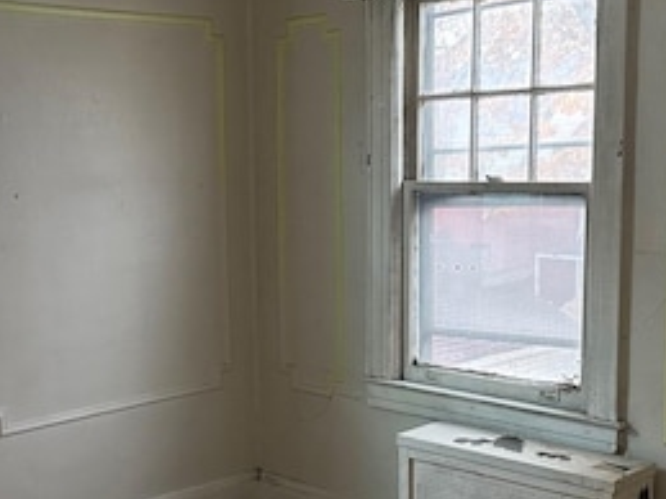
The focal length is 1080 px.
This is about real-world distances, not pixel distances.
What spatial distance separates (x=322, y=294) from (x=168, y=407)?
29.9 inches

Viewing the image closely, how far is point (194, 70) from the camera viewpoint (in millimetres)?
4227

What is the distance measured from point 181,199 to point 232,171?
0.97 ft

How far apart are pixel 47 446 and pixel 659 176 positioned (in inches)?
88.1

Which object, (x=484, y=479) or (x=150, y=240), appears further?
(x=150, y=240)

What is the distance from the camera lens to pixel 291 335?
4398mm

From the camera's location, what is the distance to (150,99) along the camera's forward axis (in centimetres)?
407

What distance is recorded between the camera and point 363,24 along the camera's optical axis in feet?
13.2

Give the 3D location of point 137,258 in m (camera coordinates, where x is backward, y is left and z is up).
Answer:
(-4.06, 0.75, -0.03)

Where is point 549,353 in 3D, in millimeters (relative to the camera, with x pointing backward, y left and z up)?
(-3703, -720, -354)

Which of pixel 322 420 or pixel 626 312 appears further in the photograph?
pixel 322 420

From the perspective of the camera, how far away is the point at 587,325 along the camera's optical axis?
140 inches

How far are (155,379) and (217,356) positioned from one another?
331mm

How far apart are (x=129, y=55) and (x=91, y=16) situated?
214mm

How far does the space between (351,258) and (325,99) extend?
2.03 feet

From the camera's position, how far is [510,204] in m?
3.75

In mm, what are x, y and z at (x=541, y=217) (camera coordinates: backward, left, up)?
(-3675, -682, 102)

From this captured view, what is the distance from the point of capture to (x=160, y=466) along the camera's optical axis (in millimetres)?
4186

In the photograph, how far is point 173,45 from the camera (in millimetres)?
4143

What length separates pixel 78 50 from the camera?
3.80 m
